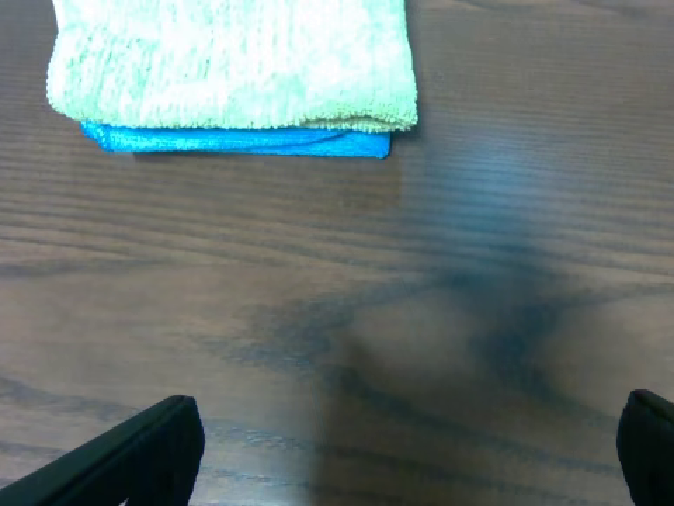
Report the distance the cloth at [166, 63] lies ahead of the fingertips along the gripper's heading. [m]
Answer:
Roughly 0.143 m
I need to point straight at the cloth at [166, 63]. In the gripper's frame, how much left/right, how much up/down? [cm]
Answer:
10.3 cm left; 6.0 cm up
